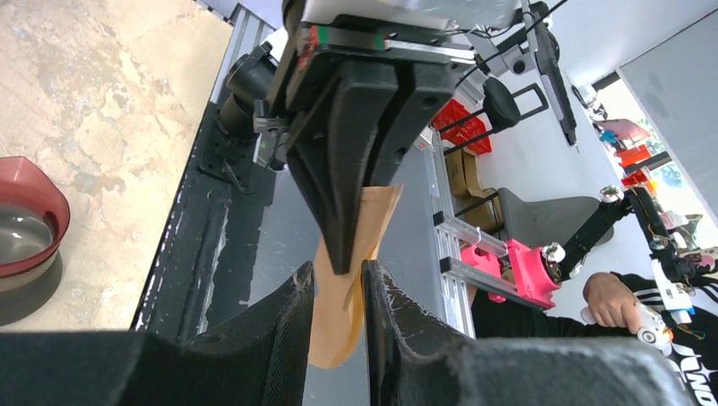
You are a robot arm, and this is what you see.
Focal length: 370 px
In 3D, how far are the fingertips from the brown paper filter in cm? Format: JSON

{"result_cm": 7}

